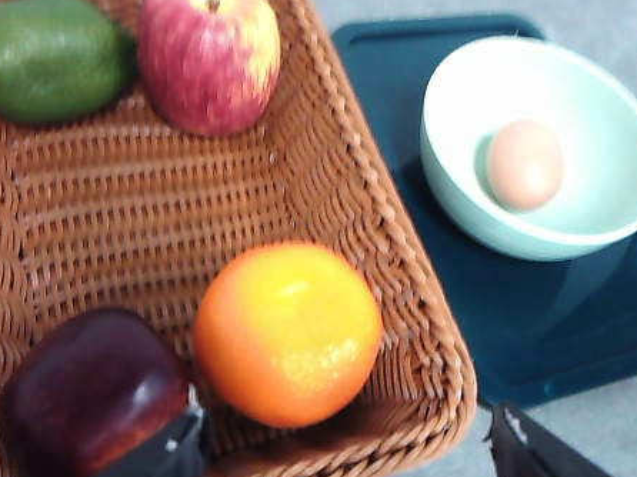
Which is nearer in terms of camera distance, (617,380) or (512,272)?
(617,380)

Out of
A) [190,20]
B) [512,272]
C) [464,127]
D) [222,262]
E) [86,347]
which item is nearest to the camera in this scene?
[86,347]

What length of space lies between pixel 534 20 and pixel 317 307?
1.150 ft

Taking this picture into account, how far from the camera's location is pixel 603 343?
35.0 centimetres

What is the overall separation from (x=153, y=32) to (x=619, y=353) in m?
0.292

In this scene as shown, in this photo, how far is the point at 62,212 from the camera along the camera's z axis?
0.324 m

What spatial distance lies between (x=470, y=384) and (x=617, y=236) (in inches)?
4.79

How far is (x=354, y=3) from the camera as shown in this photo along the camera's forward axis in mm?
465

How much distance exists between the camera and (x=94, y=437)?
0.221 metres

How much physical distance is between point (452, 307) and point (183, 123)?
171 millimetres

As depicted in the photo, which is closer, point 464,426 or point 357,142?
point 464,426

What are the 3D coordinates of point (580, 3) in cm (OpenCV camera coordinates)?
(20.9, -18.7, 51.7)

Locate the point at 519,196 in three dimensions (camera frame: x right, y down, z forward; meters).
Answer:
(0.114, -0.024, 0.364)

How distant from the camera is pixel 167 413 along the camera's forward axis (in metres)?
0.235

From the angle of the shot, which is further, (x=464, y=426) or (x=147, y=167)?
(x=147, y=167)

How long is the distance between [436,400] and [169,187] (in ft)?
0.581

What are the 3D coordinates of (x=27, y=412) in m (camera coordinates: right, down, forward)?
(-0.097, 0.058, 0.221)

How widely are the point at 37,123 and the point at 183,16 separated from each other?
3.59 inches

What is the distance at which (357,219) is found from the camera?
0.308m

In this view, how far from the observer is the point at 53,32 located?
1.027ft

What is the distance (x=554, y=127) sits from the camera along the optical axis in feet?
1.311

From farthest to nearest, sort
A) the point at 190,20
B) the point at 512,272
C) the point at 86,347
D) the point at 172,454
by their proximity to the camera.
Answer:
1. the point at 512,272
2. the point at 190,20
3. the point at 86,347
4. the point at 172,454

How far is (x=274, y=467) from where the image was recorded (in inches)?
9.05
